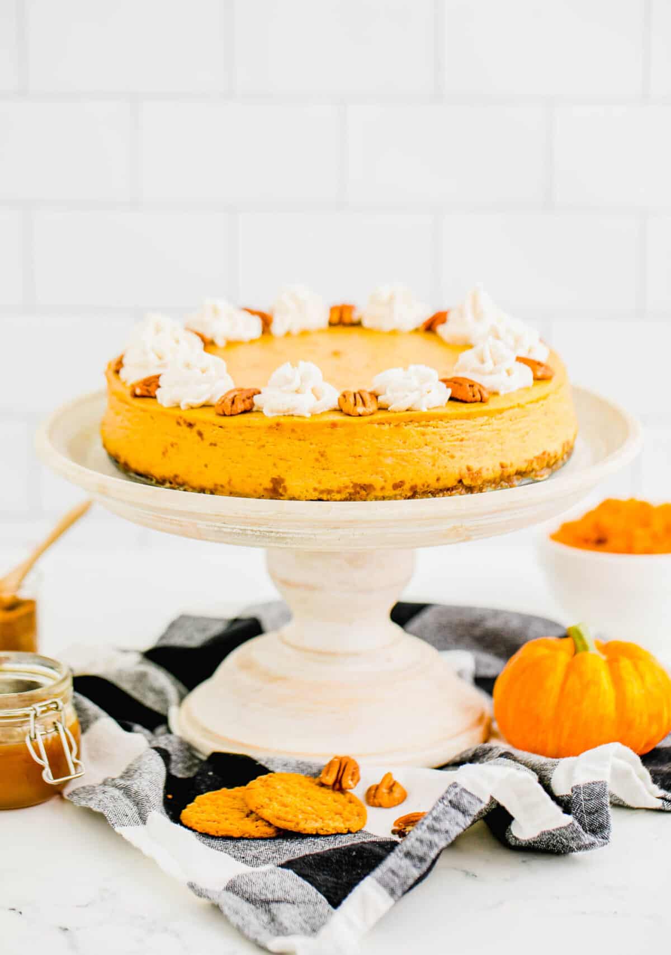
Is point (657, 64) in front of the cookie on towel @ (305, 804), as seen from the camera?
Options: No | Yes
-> No
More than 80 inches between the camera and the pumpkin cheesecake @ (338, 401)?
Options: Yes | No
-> No
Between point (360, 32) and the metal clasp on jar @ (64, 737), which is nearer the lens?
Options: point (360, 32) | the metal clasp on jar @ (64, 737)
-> the metal clasp on jar @ (64, 737)
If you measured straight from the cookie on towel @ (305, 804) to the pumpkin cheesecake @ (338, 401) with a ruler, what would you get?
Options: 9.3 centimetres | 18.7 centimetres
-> 18.7 centimetres
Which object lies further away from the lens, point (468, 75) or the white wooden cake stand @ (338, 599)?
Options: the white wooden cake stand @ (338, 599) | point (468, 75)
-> point (468, 75)
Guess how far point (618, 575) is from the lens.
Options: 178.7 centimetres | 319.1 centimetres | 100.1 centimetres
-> 100.1 centimetres
